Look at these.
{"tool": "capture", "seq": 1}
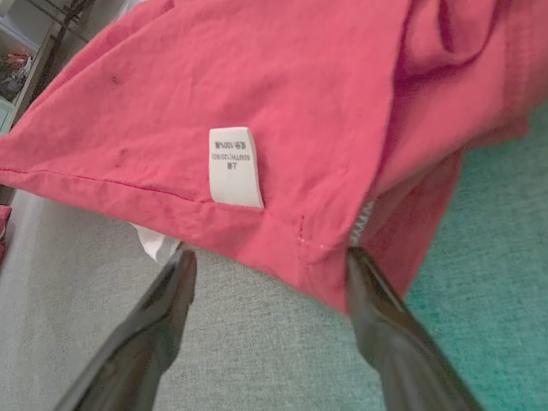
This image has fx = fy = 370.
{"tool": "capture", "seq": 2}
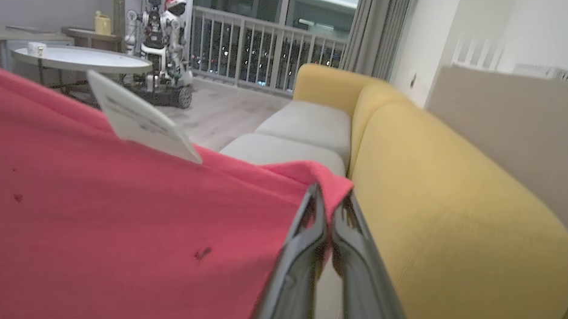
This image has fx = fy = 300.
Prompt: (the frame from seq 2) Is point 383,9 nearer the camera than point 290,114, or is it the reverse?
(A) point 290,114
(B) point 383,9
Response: A

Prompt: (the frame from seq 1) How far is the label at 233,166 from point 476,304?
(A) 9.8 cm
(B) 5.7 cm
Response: A

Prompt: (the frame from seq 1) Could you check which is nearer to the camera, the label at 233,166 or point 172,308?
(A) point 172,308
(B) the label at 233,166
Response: A

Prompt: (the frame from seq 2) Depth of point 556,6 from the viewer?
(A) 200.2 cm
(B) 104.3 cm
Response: B

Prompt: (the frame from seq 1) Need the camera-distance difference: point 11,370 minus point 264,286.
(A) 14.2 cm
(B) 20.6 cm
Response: A

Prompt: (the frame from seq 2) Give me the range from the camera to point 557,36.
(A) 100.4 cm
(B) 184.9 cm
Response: A

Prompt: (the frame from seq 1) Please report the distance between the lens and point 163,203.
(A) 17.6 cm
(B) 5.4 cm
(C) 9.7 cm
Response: A

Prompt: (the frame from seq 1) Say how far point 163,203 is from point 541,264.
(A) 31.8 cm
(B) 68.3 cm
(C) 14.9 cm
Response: C

